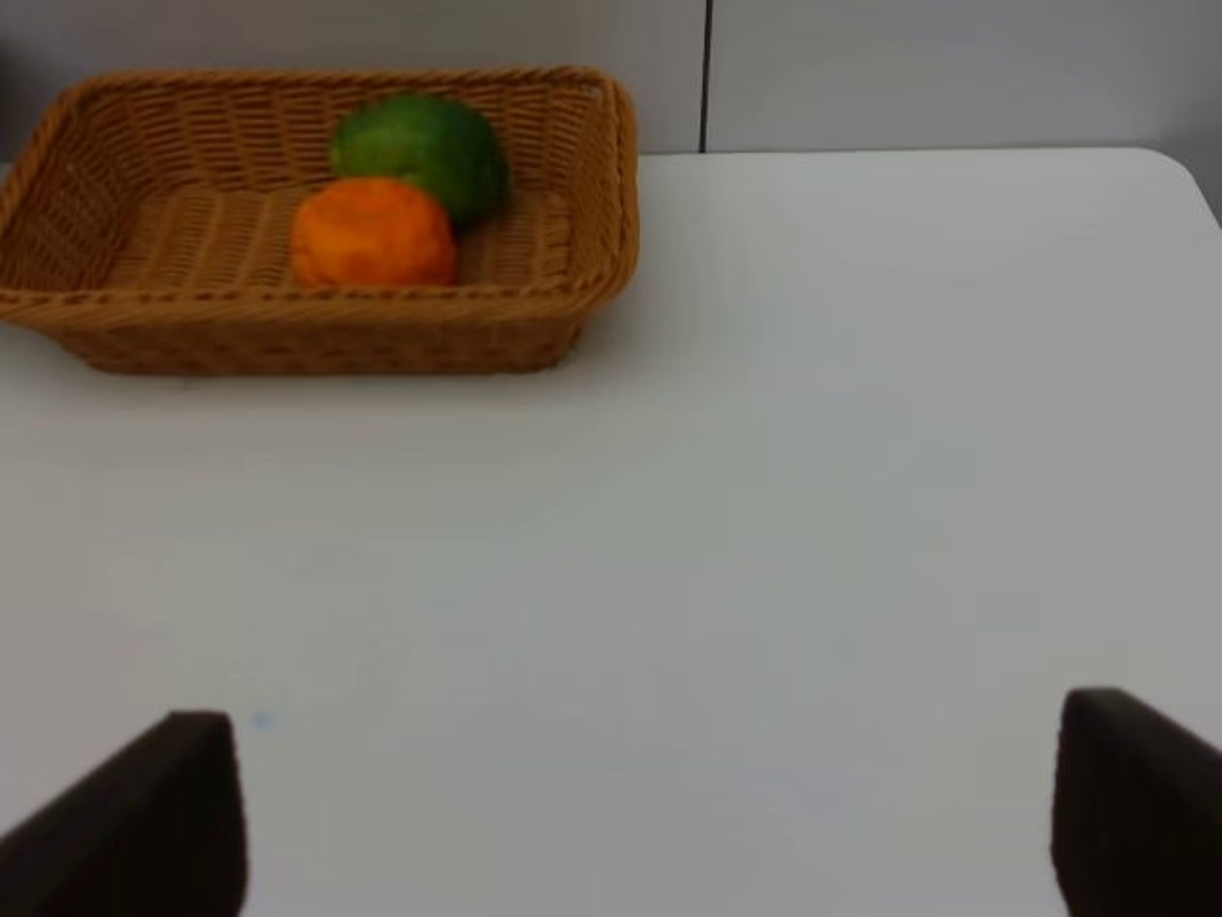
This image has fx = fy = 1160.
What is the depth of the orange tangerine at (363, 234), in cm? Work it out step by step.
Physical size ≈ 7.7 cm
Endpoints: (291, 234), (453, 234)
Size in the image = 453 - 291 = 162 px
Distance = focal length × physical size / size in the image = 1160 × 7.7 / 162 = 55.1 cm
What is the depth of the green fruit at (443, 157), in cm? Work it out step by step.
Physical size ≈ 9.0 cm
Endpoints: (345, 115), (508, 186)
Size in the image = √((508 - 345)² + (186 - 115)²) = 178 px
Distance = focal length × physical size / size in the image = 1160 × 9.0 / 178 = 58.7 cm
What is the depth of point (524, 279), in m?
0.61
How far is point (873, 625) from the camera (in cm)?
46.3
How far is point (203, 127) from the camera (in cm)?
64.0
